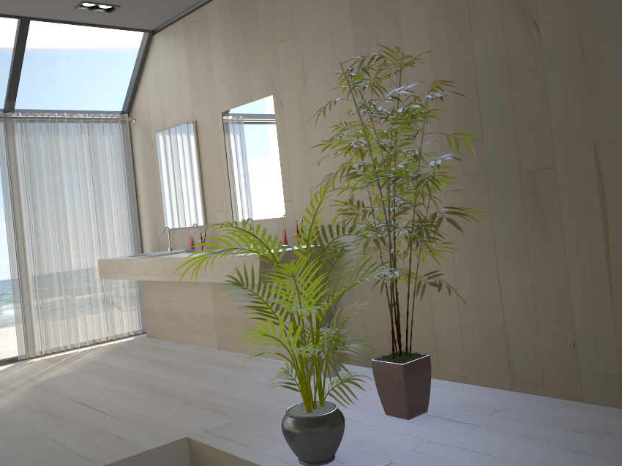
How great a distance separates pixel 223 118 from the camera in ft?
16.4

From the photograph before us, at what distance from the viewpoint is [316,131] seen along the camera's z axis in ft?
13.8

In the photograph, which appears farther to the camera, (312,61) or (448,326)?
(312,61)

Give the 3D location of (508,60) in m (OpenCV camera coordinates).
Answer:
(0.96, -0.84, 3.14)

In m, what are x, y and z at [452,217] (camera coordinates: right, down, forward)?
(0.75, -0.08, 3.49)

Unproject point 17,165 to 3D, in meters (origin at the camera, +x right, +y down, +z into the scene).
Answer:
(-2.50, -0.57, 5.42)

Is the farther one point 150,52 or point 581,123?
point 150,52

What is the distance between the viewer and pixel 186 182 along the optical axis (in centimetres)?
544

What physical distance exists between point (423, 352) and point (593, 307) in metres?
1.05

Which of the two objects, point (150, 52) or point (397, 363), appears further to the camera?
point (150, 52)

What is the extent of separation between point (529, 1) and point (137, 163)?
4.12 m

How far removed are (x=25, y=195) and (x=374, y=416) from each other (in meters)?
3.73

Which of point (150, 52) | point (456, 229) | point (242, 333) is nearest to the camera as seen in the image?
point (456, 229)

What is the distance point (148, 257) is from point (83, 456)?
2325 mm

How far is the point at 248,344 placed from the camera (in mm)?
4800

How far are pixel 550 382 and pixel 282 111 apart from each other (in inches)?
95.2

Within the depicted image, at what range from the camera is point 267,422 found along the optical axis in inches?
127

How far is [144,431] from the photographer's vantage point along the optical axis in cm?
325

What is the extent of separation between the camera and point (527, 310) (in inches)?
127

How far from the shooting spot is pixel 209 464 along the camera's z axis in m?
2.98

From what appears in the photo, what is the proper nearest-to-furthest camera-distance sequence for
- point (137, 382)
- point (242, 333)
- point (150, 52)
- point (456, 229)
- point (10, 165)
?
point (456, 229), point (137, 382), point (242, 333), point (10, 165), point (150, 52)

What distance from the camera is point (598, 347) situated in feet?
9.77

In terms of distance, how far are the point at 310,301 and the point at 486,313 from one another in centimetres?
112
